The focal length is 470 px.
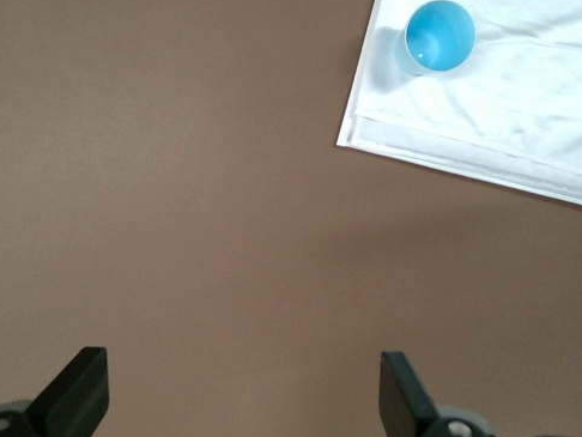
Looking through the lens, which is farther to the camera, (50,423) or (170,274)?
(170,274)

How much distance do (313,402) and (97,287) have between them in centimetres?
32.4

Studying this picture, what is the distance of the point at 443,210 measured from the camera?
0.601 metres

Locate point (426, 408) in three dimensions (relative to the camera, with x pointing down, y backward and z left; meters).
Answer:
(0.048, -0.119, -0.034)

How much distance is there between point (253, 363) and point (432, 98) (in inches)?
16.23

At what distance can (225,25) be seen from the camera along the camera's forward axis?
56.2 centimetres

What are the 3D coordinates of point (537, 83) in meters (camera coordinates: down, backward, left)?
(-0.169, -0.579, -0.307)

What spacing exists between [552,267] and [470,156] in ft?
0.607

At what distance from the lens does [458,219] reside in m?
0.603

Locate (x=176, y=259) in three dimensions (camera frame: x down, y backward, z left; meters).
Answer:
(0.053, -0.600, 0.149)

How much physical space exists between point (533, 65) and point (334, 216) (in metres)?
0.310

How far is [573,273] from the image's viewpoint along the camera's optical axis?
61.7cm

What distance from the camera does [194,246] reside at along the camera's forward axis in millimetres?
598

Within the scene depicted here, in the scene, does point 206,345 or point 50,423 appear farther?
point 206,345

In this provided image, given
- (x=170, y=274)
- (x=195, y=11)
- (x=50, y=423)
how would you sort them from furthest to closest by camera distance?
(x=170, y=274) > (x=195, y=11) > (x=50, y=423)

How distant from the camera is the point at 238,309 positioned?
2.005 feet

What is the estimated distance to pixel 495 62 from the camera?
0.575m

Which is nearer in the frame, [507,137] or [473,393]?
[507,137]

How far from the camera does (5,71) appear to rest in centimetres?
56.0

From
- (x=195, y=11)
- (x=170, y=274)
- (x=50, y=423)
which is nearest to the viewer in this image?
(x=50, y=423)

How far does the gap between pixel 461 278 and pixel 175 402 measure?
0.413m

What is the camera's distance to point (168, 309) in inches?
23.96

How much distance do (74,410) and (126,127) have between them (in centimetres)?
50.1
